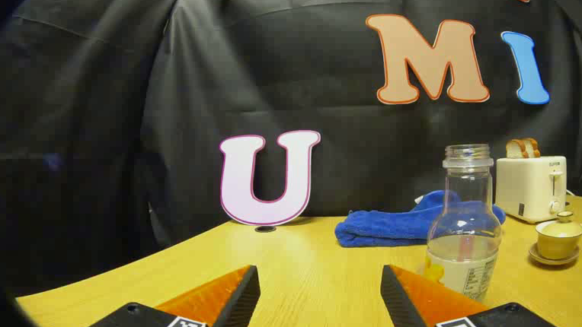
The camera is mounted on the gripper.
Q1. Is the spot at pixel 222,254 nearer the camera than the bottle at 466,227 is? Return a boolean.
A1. False

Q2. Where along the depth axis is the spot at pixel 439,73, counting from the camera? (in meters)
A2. 0.560m

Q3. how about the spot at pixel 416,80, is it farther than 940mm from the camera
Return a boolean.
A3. False

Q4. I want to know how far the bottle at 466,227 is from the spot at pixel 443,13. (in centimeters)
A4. 83.2cm

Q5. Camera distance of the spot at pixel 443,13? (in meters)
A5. 0.546m

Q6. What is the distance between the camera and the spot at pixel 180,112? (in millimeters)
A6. 785mm

